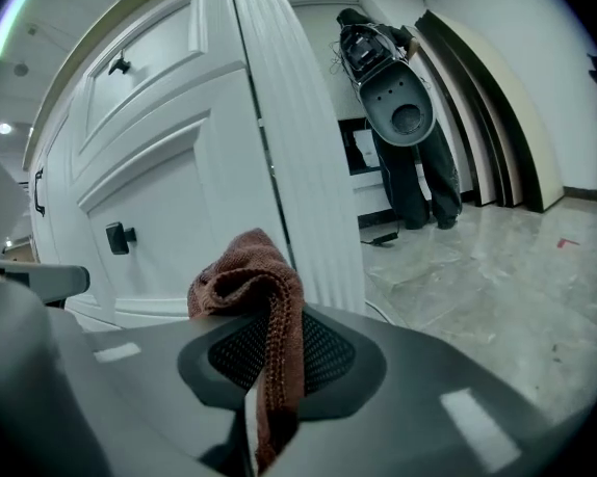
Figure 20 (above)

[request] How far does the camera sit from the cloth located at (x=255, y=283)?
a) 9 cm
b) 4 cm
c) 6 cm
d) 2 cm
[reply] a)
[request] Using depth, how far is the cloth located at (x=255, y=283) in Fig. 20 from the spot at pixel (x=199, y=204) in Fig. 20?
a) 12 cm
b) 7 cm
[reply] b)
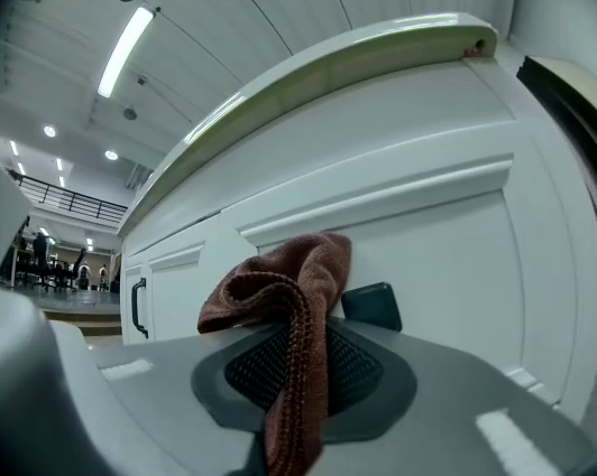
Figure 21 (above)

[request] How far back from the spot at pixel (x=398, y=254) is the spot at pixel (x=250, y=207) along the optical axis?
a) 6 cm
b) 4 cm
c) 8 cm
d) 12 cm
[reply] a)
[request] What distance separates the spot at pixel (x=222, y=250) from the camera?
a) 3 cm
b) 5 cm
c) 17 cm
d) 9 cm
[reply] c)
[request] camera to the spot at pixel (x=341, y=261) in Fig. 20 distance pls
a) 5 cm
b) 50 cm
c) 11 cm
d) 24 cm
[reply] c)
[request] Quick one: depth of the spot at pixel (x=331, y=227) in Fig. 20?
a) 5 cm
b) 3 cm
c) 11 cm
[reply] c)
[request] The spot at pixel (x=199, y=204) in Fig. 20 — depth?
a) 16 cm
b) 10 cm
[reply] b)
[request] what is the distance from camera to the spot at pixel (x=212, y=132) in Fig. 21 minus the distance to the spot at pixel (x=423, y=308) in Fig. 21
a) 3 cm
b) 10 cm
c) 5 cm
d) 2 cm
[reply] b)
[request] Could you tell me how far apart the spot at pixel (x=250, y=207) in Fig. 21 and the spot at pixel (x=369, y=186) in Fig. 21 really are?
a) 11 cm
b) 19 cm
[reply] a)
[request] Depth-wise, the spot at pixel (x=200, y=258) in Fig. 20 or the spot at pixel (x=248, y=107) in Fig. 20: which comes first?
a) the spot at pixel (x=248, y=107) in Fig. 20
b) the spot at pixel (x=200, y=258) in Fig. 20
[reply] a)
